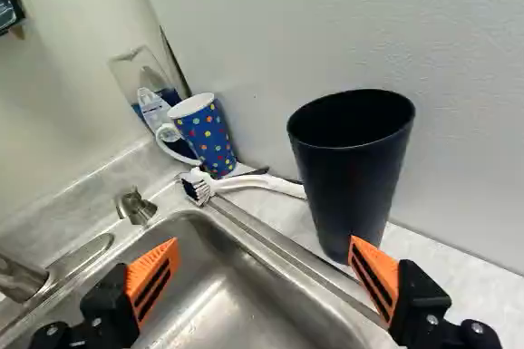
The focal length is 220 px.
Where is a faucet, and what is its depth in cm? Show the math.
Pixel: (130, 203)
Opposite edges: (118, 194), (147, 220)
Size in pixels = sqrt((147 - 118)^2 + (220 - 194)^2) = 39 px
Real size ≈ 6.9 cm
Depth = focal length * real size / size in pixels = 220 * 6.9 / 39 = 38.9 cm
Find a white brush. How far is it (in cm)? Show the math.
Pixel: (200, 187)
Opposite edges: (184, 188), (287, 180)
Size in pixels = sqrt((287 - 184)^2 + (188 - 180)^2) = 103 px
Real size ≈ 18.2 cm
Depth = focal length * real size / size in pixels = 220 * 18.2 / 103 = 38.9 cm
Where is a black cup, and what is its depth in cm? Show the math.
Pixel: (349, 135)
Opposite edges: (343, 93), (383, 230)
Size in pixels = sqrt((383 - 343)^2 + (230 - 93)^2) = 143 px
Real size ≈ 13.2 cm
Depth = focal length * real size / size in pixels = 220 * 13.2 / 143 = 20.3 cm
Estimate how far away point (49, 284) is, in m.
0.336
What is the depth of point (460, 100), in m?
0.156
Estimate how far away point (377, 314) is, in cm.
21.2
